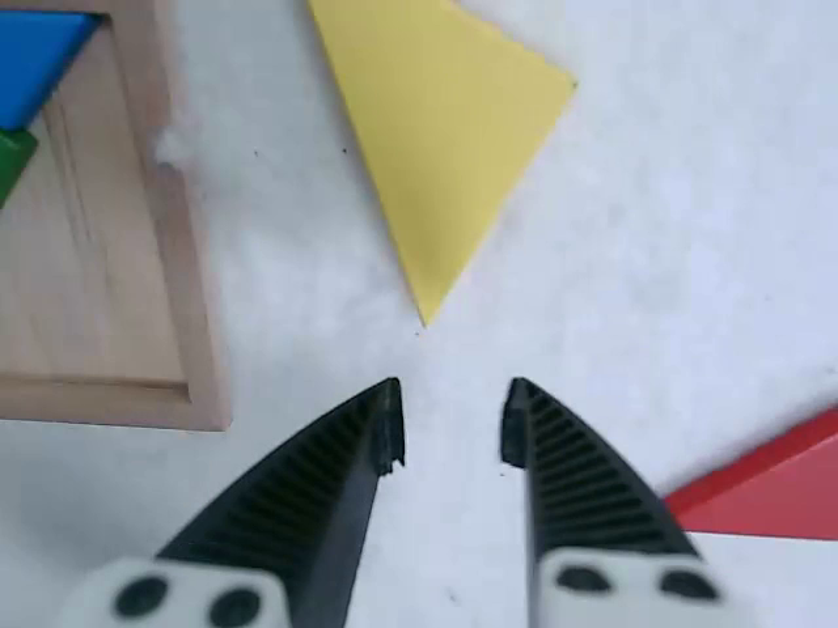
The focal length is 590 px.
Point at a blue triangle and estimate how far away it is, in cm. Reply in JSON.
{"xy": [42, 42], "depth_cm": 12.1}
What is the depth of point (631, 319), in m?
0.156
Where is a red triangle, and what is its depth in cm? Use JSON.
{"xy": [778, 491], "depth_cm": 17.4}
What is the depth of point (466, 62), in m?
0.126
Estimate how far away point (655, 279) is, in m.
0.150
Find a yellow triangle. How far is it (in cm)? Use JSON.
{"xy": [452, 105], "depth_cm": 13.1}
